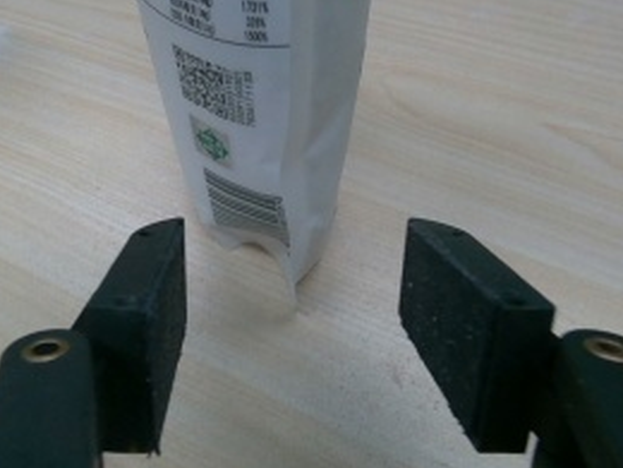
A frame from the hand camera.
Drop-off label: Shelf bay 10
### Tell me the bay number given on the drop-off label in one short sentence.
The bay number is 10.

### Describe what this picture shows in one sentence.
A white printed package stands on a light wood-grain surface, with two black gripper fingers in the foreground.

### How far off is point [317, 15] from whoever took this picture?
That's 9.5 cm.

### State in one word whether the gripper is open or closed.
Open

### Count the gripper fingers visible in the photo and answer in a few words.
Two gripper fingers

